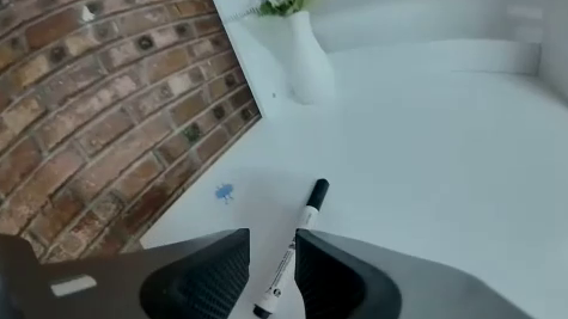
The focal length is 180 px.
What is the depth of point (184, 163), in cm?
41.7
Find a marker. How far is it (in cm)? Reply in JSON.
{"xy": [266, 308], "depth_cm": 10.7}
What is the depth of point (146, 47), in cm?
31.7
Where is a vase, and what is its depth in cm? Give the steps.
Position in the image: (310, 69)
Edge pixels: (288, 64), (324, 53)
Size in the image = √((324 − 288)² + (64 − 53)²) = 38 px
Real size ≈ 8.1 cm
Distance = focal length × real size ÷ size in the image = 180 × 8.1 ÷ 38 = 38.4 cm
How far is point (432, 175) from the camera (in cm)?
16.3
